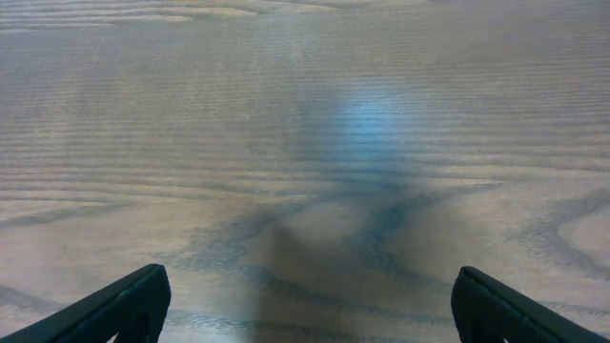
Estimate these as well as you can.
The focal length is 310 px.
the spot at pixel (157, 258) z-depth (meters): 0.20
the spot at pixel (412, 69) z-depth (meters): 0.25
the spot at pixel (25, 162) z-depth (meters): 0.24
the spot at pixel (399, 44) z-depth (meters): 0.26
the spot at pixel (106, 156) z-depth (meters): 0.23
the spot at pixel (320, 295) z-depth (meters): 0.18
